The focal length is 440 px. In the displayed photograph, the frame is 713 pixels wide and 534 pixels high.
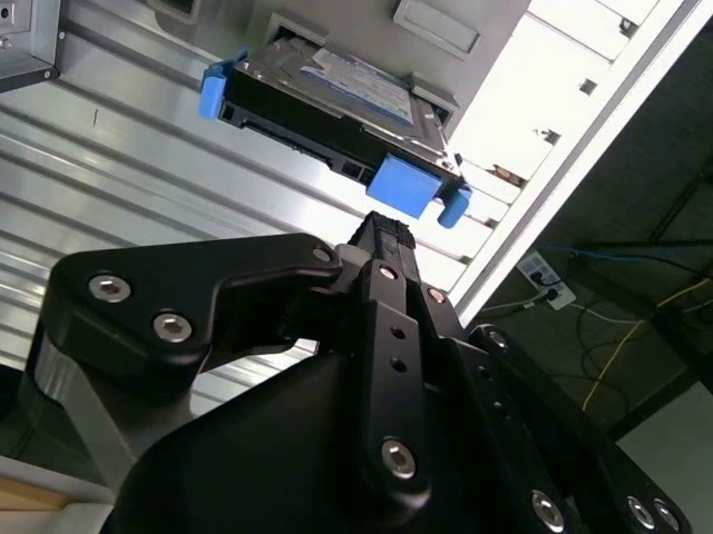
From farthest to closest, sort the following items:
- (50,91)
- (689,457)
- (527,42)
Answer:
(689,457) → (50,91) → (527,42)

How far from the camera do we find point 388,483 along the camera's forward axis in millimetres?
61

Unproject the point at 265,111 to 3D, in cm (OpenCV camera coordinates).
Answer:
(-3.6, -6.1, 17.5)

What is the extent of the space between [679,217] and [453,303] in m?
1.163

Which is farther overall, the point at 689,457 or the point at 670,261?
the point at 689,457

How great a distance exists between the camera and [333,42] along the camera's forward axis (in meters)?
0.291

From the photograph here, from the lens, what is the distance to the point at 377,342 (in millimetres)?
89

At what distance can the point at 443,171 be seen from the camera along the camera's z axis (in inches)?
7.21

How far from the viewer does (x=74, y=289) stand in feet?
0.229

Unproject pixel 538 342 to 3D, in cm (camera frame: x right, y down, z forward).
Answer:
(62.2, 26.6, 149.0)

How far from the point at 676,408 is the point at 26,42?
1.922 meters

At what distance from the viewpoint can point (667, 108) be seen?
1081 millimetres

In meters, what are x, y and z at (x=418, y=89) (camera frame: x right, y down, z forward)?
(0.039, -0.108, 0.273)

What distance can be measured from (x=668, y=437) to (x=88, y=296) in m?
1.915

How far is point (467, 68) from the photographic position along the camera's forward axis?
29.7 cm

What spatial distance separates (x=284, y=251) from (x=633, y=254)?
134.9 cm

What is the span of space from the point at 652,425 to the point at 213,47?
6.145ft

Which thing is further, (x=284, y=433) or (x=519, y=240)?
(x=519, y=240)

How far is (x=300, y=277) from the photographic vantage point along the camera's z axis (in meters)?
0.106

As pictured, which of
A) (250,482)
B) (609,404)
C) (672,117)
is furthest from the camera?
(609,404)

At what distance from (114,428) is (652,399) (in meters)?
1.940

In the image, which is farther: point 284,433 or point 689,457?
point 689,457

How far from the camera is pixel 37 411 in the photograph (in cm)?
8.0
